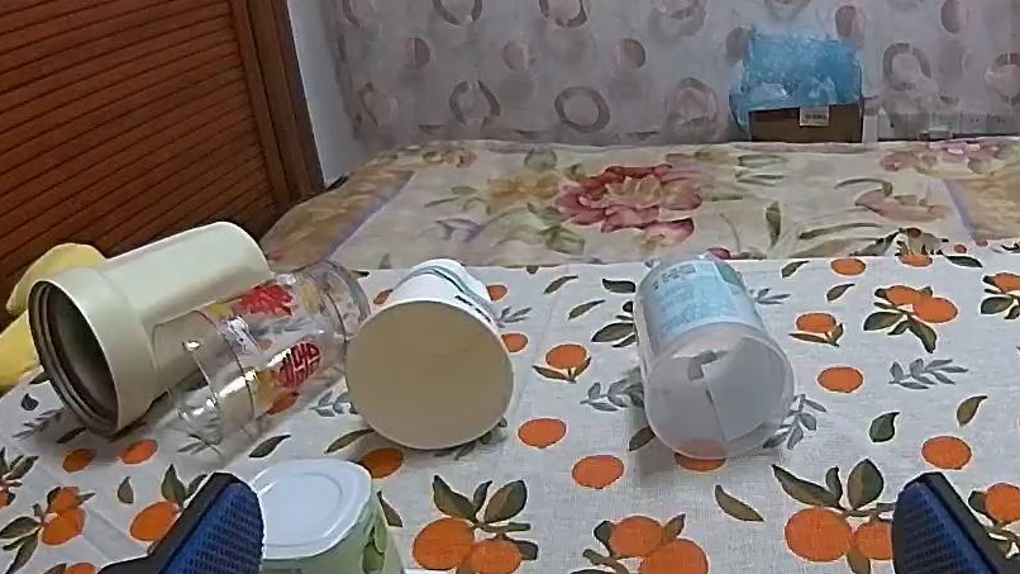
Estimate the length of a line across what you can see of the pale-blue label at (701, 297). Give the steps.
True size ≈ 4.4 cm
Edges: (642, 309), (747, 289)
Apparent size = √((747 - 642)² + (309 - 289)²) = 107 px
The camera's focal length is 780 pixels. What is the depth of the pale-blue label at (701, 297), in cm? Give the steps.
Distance from the camera = focal length · true size / apparent size = 780 · 4.4 / 107 = 32.1 cm
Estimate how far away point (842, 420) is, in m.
0.31
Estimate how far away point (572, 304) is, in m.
0.44
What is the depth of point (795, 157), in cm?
143.4
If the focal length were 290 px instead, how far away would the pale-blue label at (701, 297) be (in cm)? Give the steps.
Distance from the camera = focal length · true size / apparent size = 290 · 4.4 / 107 = 11.9 cm
